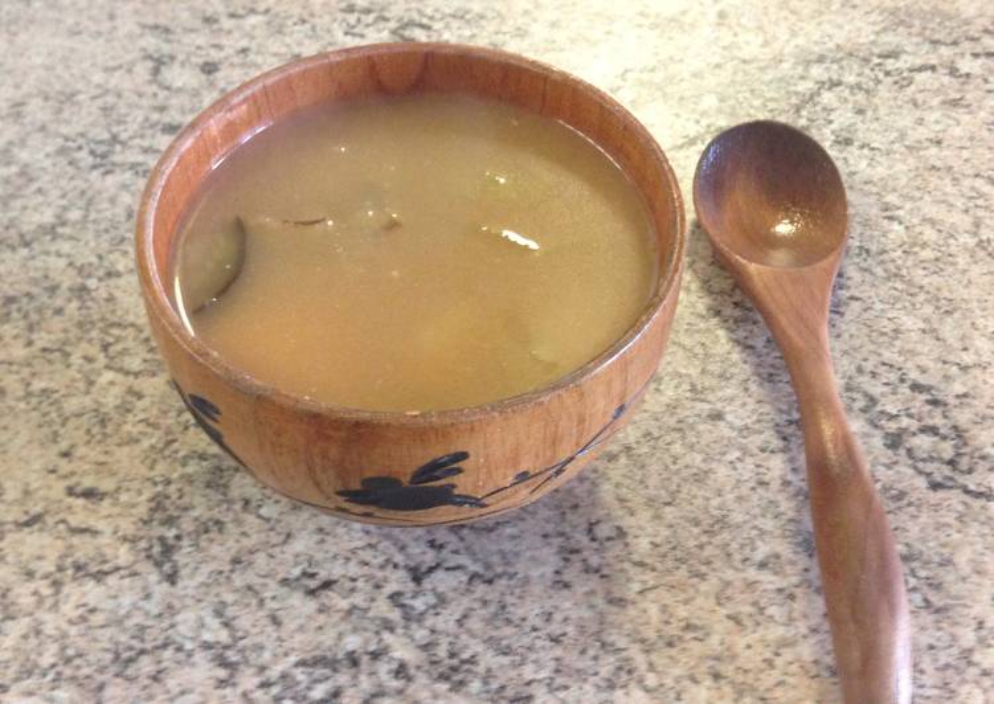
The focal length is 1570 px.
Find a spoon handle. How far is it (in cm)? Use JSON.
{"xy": [850, 539], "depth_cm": 33.8}
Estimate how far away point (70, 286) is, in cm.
40.8
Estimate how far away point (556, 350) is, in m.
0.325
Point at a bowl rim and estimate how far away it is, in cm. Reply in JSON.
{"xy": [393, 416], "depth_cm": 29.1}
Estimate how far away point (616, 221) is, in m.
0.352
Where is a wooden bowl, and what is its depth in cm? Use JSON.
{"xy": [401, 441], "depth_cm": 29.2}
